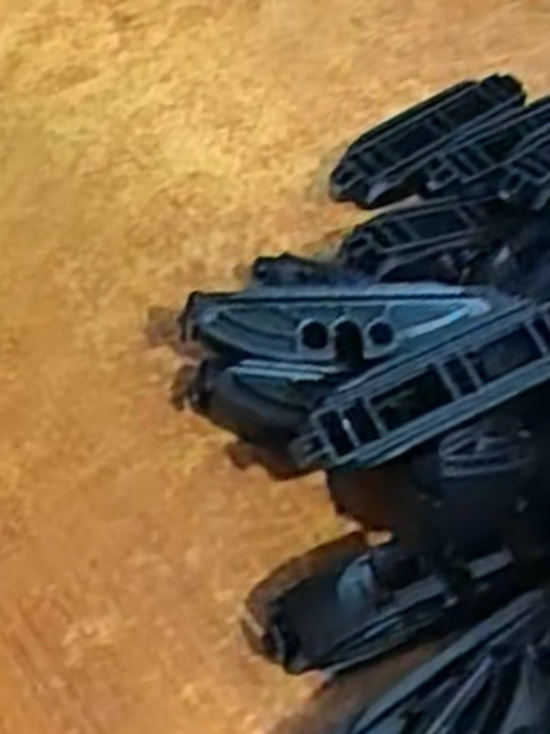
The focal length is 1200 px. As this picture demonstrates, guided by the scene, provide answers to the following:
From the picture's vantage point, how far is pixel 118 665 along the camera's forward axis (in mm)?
264

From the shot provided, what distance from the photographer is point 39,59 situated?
382 millimetres

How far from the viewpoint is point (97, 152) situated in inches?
14.12

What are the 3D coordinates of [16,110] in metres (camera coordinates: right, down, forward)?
(-0.081, -0.080, 0.366)

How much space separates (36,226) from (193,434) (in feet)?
0.263

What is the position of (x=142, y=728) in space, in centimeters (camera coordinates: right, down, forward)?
(-2.8, 7.3, 25.6)

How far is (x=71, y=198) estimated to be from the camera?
0.345m

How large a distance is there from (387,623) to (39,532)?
0.080m

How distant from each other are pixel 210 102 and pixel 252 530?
6.05 inches

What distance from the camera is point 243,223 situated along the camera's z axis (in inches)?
13.82

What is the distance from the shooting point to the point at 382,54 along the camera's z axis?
41.3 cm

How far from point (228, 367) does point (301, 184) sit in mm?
91

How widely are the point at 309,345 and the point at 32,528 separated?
0.079 metres

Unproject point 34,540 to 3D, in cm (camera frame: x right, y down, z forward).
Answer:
(-5.5, 3.9, 27.7)

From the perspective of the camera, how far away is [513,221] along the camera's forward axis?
0.331 m

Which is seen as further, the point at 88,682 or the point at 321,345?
the point at 321,345

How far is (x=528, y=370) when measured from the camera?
0.289 m

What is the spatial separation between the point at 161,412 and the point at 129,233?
2.44 inches

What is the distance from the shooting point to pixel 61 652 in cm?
26.3
